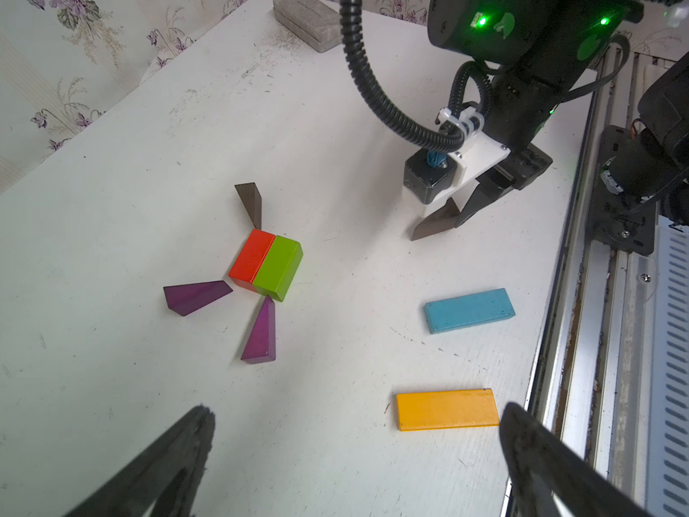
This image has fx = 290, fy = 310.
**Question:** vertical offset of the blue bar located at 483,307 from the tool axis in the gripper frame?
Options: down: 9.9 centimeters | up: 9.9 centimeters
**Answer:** down: 9.9 centimeters

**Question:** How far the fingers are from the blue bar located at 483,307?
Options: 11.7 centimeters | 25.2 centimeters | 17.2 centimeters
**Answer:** 25.2 centimeters

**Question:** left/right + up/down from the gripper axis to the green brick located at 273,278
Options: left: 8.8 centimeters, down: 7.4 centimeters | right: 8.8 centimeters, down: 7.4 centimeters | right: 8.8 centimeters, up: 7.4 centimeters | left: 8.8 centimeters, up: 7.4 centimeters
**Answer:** left: 8.8 centimeters, down: 7.4 centimeters

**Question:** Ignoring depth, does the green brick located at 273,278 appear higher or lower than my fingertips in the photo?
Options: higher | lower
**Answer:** higher

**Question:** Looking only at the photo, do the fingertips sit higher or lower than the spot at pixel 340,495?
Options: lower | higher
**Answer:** higher

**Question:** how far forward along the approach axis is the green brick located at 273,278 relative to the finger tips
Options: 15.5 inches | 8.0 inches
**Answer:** 8.0 inches

